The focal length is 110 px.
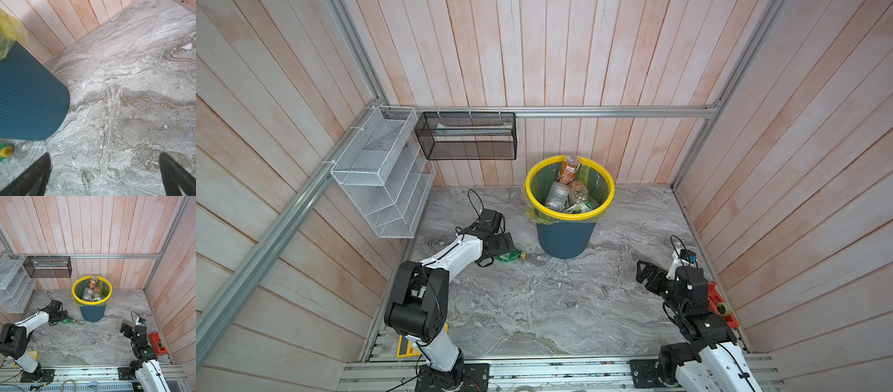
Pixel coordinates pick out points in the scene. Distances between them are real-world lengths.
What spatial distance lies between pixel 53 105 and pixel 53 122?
4.7 centimetres

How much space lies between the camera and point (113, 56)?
35.5 centimetres

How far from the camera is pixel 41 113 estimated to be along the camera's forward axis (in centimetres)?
27.7

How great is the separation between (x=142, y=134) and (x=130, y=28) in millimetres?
341

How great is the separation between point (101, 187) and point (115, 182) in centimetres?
3.2

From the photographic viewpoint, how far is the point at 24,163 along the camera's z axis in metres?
0.35

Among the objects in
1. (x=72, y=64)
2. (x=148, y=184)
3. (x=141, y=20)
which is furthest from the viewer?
(x=72, y=64)

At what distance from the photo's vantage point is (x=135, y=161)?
20.9 cm

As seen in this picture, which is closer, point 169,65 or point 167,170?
point 167,170

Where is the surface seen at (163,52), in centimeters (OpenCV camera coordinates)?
(17.2, -11.3, 27.6)

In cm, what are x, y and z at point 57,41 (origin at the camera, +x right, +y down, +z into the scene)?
(-19.6, -26.0, 54.4)

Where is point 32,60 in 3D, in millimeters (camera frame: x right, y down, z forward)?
(-153, -83, 267)

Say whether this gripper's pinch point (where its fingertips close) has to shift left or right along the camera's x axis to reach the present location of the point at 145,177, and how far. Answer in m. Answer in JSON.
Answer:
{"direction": "right", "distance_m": 0.081}

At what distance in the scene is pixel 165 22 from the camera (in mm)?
312

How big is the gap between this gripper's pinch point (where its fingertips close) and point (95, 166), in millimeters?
172

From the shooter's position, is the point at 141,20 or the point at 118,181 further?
the point at 141,20

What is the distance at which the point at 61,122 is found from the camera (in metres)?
0.34

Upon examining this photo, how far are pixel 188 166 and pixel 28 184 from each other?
22.0cm

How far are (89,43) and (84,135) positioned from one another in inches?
13.71

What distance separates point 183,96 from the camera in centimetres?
21.2

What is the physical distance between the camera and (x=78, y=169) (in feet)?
0.84

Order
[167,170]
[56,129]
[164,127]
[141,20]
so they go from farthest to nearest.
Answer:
1. [141,20]
2. [56,129]
3. [164,127]
4. [167,170]

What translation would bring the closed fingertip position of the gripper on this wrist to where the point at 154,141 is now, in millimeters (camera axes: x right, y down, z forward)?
(104, 30, 111)

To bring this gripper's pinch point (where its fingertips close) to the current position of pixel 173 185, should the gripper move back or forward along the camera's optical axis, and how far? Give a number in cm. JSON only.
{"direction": "back", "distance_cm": 1.9}

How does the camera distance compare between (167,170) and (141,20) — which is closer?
(167,170)

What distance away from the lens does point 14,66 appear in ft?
0.71

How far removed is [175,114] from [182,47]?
0.530 ft
